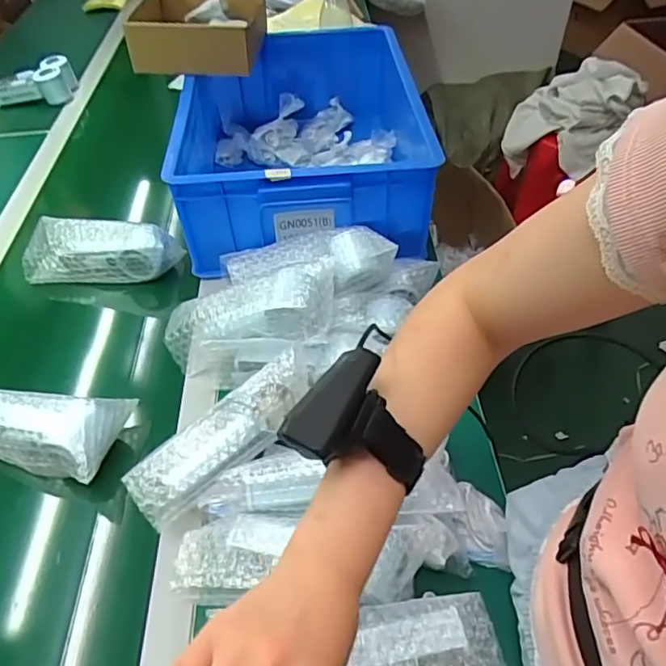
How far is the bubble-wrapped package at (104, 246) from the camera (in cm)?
80.1
